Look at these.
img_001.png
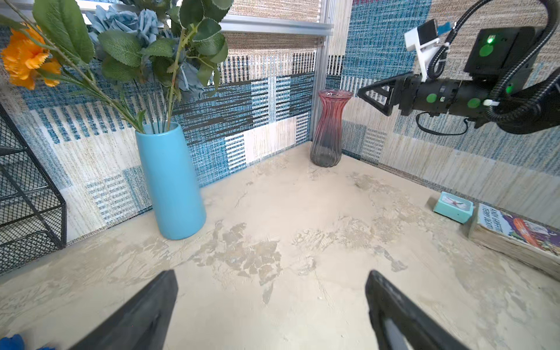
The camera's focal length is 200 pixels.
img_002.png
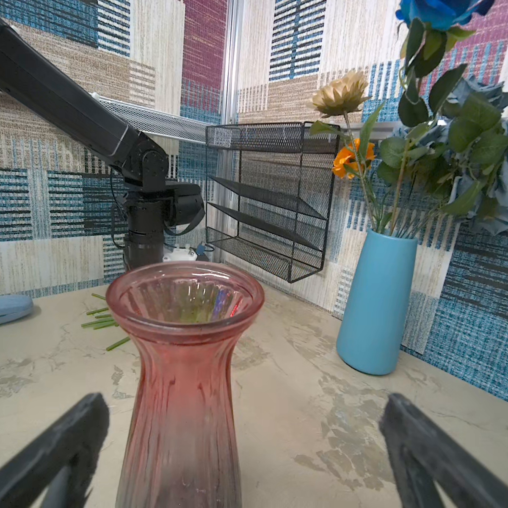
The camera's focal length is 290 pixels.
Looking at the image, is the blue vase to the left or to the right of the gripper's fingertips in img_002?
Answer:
right
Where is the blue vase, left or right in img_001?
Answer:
left
